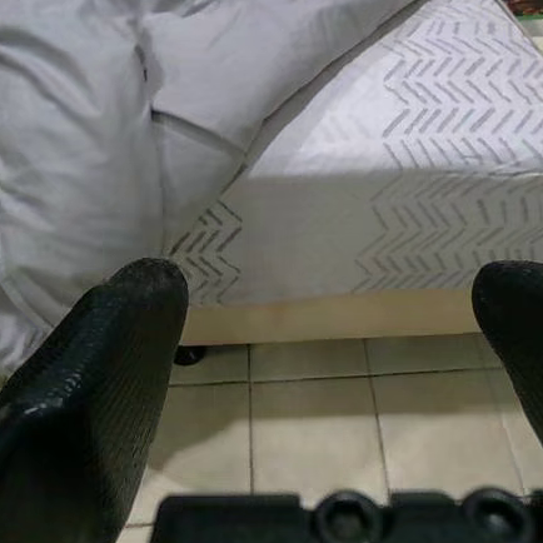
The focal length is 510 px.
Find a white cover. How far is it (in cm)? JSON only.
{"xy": [441, 154], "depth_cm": 44.9}
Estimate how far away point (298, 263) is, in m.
0.52
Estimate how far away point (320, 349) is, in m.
0.80
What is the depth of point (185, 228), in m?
0.44
